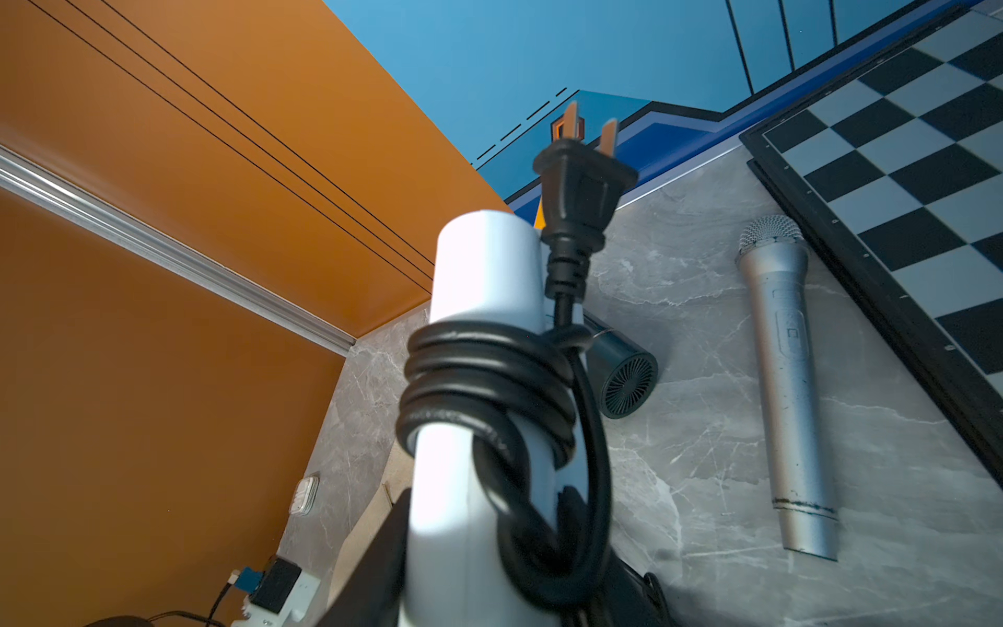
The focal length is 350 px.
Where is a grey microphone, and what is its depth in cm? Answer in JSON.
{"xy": [771, 242], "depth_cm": 27.9}
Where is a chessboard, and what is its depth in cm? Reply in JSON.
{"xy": [879, 162], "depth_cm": 26.4}
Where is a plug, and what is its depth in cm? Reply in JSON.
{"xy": [576, 218], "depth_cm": 9.9}
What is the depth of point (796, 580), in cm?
22.0
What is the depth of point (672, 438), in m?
0.306
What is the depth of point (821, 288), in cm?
28.3
